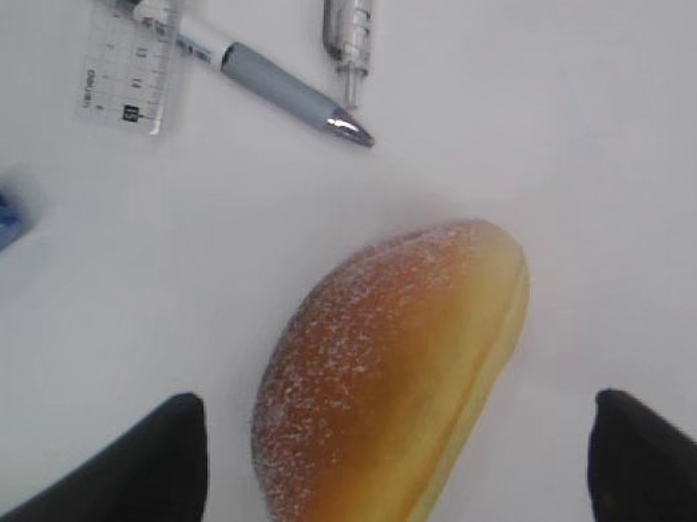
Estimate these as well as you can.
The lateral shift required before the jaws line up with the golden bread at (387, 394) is 2mm left.
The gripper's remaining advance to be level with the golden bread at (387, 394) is 44mm.
